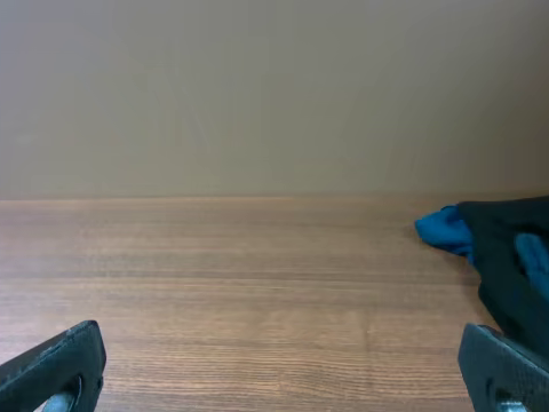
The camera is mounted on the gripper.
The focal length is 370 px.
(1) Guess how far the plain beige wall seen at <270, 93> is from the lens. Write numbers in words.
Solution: Fifty-five centimetres
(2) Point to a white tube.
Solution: Can't see any white tube
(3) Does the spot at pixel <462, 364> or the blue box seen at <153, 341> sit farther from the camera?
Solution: Not in this picture
